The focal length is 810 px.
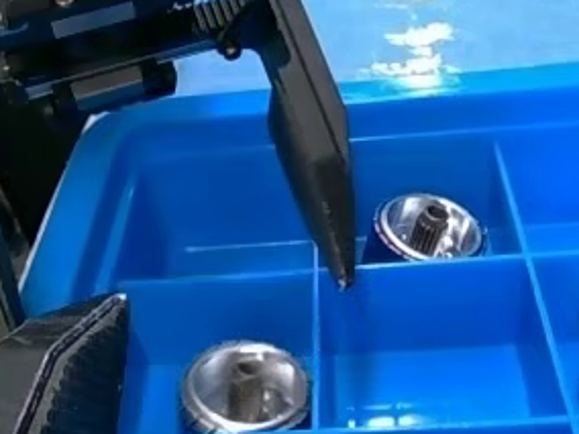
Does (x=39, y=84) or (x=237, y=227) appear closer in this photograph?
(x=39, y=84)

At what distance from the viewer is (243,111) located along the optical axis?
0.23 m

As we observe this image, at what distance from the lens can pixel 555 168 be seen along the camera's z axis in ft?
0.79

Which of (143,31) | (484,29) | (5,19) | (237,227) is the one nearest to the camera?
(5,19)

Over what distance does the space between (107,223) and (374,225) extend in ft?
0.24

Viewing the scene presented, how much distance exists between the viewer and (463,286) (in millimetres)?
206

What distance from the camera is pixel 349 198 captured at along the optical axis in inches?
7.38

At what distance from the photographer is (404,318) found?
0.21m

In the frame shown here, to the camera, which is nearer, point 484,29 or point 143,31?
point 143,31

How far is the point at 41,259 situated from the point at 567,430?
12.8cm

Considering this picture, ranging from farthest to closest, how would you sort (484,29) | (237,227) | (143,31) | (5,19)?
(484,29), (237,227), (143,31), (5,19)

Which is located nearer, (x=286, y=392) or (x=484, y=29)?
(x=286, y=392)

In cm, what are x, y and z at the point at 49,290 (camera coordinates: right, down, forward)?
(-5.7, 1.8, 18.9)

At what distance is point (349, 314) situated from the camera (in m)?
0.21

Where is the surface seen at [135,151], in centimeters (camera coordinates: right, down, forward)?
(-4.6, -1.9, 23.7)

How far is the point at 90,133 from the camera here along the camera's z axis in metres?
0.23

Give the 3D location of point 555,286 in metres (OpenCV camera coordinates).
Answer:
(0.067, 0.018, 0.206)

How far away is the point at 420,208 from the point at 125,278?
0.278 ft

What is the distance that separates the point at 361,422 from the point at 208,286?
0.170 ft

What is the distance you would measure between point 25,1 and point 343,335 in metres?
0.12

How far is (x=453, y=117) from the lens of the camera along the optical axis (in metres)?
0.23

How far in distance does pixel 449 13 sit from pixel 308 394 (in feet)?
0.84

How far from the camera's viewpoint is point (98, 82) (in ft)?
0.66
